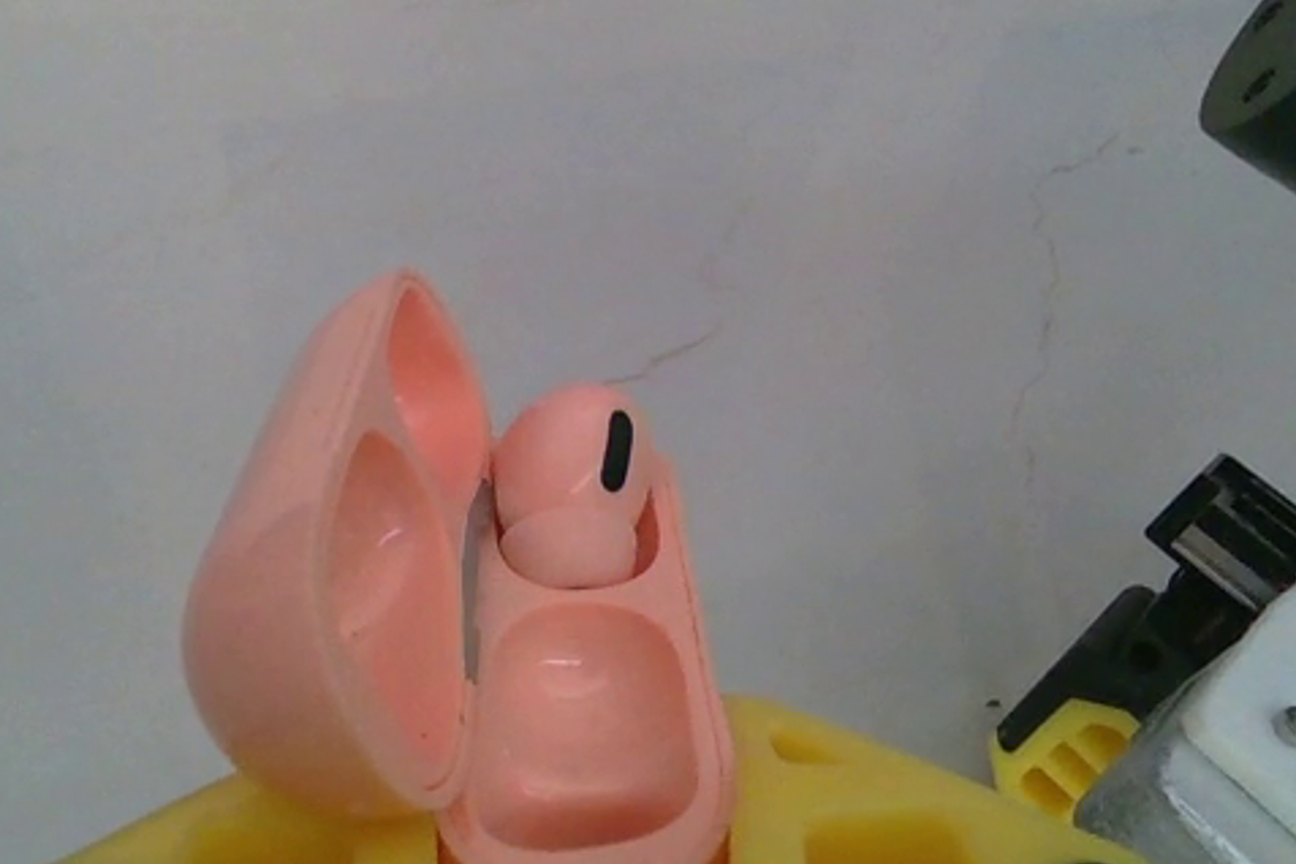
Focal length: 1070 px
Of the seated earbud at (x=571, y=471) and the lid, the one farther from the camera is the seated earbud.
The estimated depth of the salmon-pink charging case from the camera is 7.5 cm.
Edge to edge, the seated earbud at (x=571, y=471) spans 1.4 cm.
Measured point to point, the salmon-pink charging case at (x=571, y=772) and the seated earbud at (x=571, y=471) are 2.8 cm apart.
